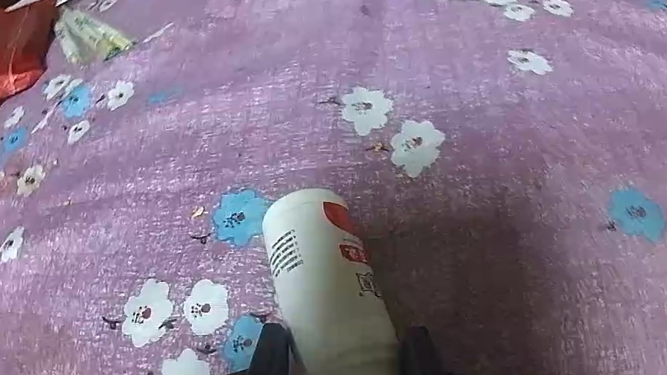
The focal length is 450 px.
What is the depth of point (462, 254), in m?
0.147
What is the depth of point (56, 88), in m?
0.277
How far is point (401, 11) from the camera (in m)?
0.235
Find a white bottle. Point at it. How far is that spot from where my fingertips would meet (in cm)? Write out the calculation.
Where the fingertips would meet: at (344, 345), depth ≈ 12.9 cm
White bottle: at (330, 302), depth ≈ 11.9 cm
Forward = object depth - fingertip depth = 11.9 - 12.9 = -1.0 cm
Right of the fingertips ≈ -0.4 cm
Down from the fingertips ≈ -1.5 cm
Total distance = √(forward² + right² + down²) = √((-1.0)² + (-0.4)² + (-1.5)²) = 1.8 cm
